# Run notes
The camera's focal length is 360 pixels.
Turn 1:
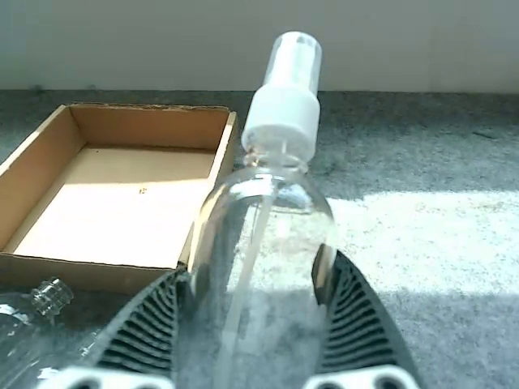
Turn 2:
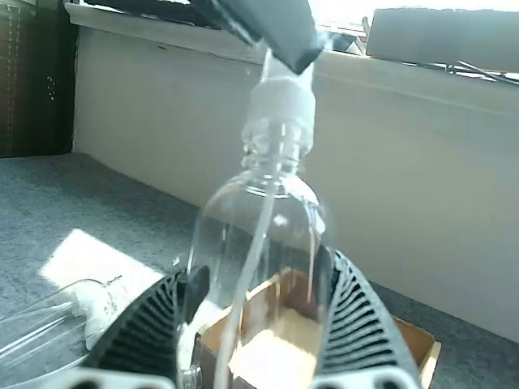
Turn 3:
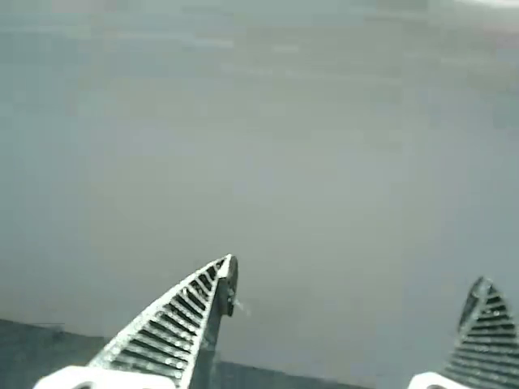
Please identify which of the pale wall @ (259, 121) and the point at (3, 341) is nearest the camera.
Pretty sure it's the pale wall @ (259, 121).

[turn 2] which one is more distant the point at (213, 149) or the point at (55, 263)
The point at (213, 149) sits farther back.

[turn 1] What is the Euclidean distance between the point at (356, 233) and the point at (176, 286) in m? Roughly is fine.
They're about 0.19 m apart.

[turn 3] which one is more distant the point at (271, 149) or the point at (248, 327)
I'd go with the point at (248, 327).

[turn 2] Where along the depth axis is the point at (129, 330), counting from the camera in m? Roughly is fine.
Somewhere near 0.10 m.

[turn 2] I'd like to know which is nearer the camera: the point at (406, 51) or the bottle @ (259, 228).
The bottle @ (259, 228).

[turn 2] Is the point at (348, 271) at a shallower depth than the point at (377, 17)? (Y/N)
Y

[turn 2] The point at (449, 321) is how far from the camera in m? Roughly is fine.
Around 0.44 m.

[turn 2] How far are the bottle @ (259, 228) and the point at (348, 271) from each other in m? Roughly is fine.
Just about 0.04 m.

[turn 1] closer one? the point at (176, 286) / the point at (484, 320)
Pretty sure it's the point at (176, 286).

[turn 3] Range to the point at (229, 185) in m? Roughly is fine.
Looks like 0.26 m.

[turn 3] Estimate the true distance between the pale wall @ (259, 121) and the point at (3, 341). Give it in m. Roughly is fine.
Close to 0.29 m.

